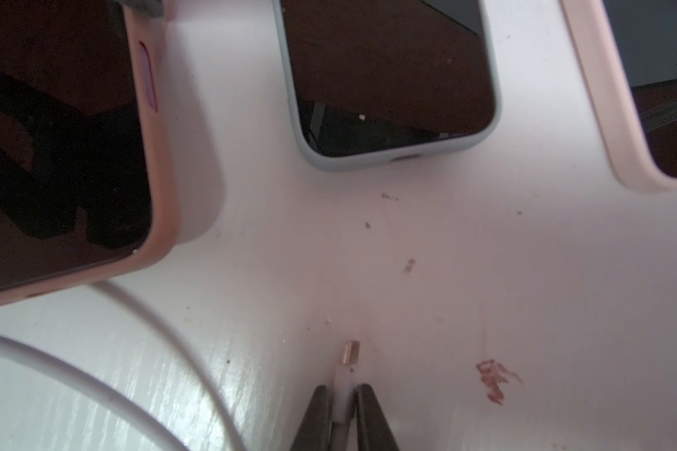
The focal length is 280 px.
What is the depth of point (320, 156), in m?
0.090
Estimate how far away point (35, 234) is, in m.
0.077
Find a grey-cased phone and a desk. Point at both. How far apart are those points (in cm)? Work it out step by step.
Grey-cased phone: pixel (391, 76), depth ≈ 9.3 cm
Desk: pixel (551, 301), depth ≈ 10.2 cm
Offset in the image plane ≈ 9.3 cm
Depth offset = 10.2 − 9.3 = 0.9 cm
Straight-line distance = √(offset in the image plane² + depth offset²) = √(9.3² + 0.9²) = 9.3 cm
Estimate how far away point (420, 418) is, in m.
0.097
